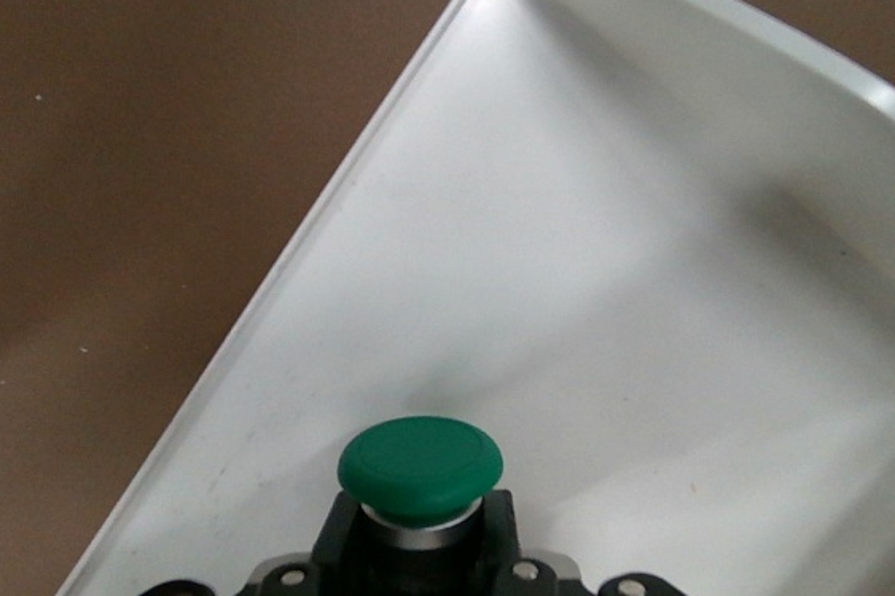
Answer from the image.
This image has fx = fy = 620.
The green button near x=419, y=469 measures 35 mm across.
